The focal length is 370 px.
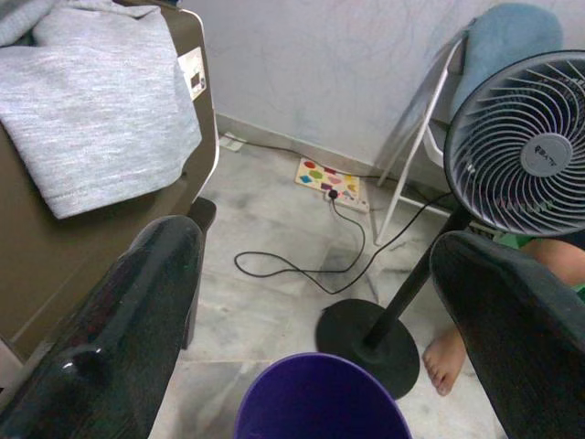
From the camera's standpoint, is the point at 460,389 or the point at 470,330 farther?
the point at 460,389

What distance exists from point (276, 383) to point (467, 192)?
43.7 cm

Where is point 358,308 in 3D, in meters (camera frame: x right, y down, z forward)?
(0.193, 0.261, 1.076)

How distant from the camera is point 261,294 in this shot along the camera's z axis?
1.057 meters

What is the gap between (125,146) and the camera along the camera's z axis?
0.810 feet

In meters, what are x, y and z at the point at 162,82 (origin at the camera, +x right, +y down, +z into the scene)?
(-0.099, -0.103, 0.282)

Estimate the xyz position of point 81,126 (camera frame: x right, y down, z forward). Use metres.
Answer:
(-0.128, -0.056, 0.225)

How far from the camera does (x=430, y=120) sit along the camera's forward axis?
1310 mm

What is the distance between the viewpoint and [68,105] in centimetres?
22.2

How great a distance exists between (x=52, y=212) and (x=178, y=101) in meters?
0.139

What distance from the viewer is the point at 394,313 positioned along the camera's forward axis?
0.898m

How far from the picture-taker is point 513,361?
6.9 cm

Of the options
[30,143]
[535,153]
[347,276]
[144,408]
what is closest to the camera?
[144,408]

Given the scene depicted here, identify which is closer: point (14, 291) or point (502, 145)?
point (14, 291)

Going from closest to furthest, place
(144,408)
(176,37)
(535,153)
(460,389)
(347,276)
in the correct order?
(144,408)
(176,37)
(535,153)
(460,389)
(347,276)

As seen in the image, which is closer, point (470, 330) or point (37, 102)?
point (470, 330)

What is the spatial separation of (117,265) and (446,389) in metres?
1.096

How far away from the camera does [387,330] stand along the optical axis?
94.4 centimetres

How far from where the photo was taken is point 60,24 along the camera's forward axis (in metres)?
0.248

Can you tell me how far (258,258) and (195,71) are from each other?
0.783 meters

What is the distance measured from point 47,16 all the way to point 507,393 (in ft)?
1.040

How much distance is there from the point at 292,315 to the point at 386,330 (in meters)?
0.254

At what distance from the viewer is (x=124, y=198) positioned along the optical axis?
0.797 feet
